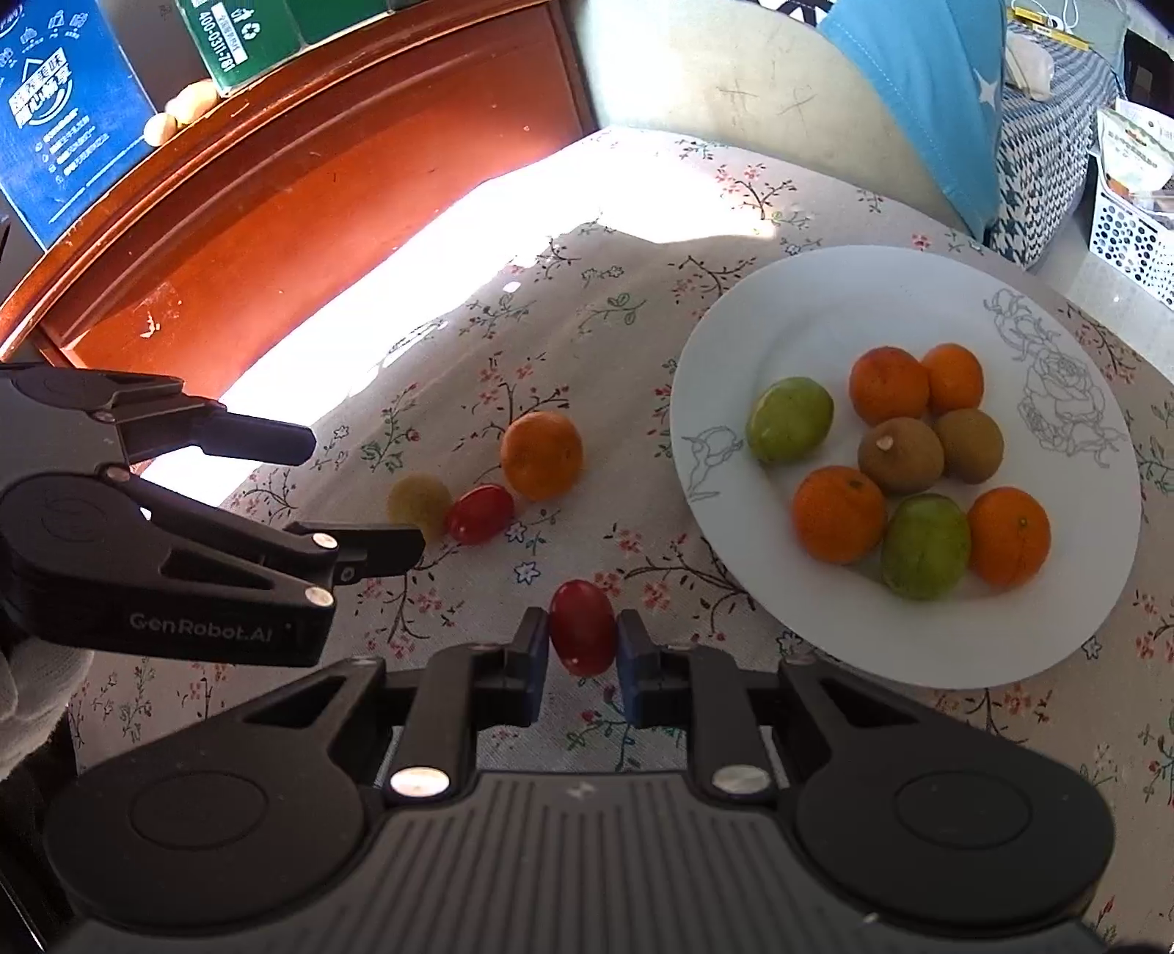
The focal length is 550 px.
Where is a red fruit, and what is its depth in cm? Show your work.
Position in the image: (585, 637)
Edge pixels: (575, 579), (589, 676)
Span in pixels = √((589 - 575)² + (676 - 579)²) = 98 px
Actual span ≈ 2.6 cm
Distance from the camera = focal length × actual span / span in pixels = 550 × 2.6 / 98 = 14.6 cm
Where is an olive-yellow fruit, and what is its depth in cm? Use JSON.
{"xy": [902, 455], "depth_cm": 15.3}
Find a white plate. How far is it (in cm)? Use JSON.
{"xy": [808, 312], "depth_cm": 21.9}
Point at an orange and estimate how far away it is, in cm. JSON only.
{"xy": [837, 508], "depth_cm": 15.0}
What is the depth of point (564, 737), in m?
0.162
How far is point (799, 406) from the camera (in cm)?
17.3
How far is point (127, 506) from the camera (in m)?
0.100
